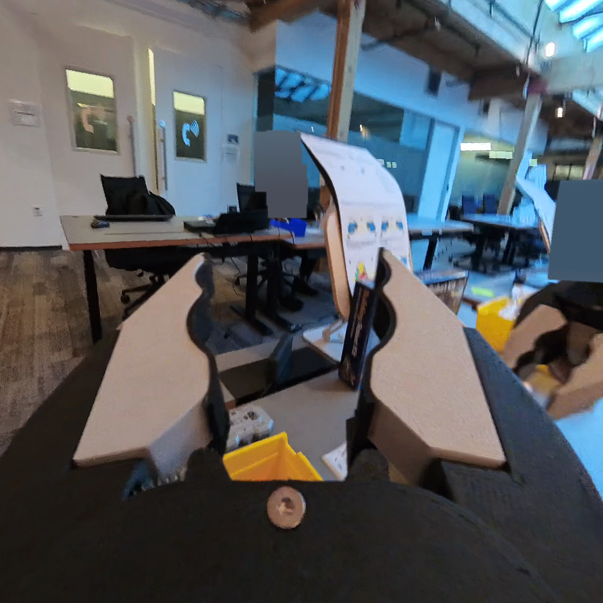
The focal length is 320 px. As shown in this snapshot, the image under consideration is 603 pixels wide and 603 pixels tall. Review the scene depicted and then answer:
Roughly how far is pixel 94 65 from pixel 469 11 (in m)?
4.568

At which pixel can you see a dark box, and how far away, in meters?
(357,334), 0.645 meters

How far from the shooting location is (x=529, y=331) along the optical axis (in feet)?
0.897

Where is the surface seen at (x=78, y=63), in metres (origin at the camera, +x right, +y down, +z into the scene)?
(-2.398, -2.562, 3.262)

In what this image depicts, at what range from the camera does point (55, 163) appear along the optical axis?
3477 millimetres

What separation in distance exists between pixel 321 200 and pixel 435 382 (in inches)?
142.03

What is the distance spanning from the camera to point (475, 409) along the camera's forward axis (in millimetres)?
71

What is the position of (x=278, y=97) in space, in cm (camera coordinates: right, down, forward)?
(-32.8, -283.3, 429.3)

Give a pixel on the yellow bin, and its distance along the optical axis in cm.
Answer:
[269,457], 40.9 cm

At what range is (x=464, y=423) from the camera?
0.068 meters

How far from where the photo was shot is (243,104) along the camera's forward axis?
4.494m

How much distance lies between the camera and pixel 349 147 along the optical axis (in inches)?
32.76

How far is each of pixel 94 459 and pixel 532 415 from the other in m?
0.087

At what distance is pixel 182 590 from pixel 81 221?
221.7cm

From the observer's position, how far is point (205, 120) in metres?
4.235

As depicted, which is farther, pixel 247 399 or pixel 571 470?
pixel 247 399

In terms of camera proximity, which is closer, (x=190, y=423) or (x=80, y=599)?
(x=80, y=599)

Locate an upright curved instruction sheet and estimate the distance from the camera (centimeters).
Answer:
(365, 204), 74.8 centimeters

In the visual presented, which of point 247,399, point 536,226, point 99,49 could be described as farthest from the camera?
point 536,226

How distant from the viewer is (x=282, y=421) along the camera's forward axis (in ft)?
1.907
